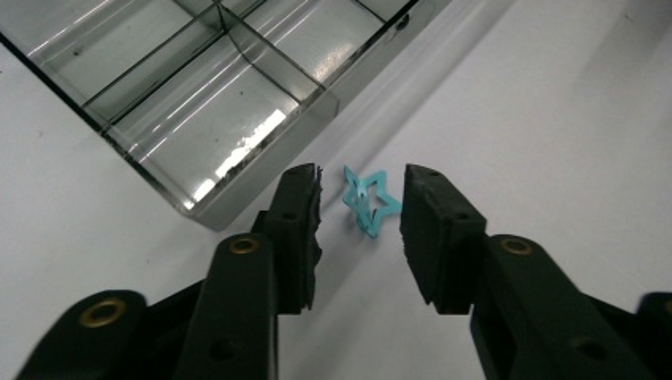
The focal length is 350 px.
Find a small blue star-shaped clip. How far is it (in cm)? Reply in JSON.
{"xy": [355, 198], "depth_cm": 13.7}
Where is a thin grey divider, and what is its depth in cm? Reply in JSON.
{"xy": [281, 70], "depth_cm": 13.6}
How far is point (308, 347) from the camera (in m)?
0.123
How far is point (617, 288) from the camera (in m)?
0.137
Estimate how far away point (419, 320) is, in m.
0.128
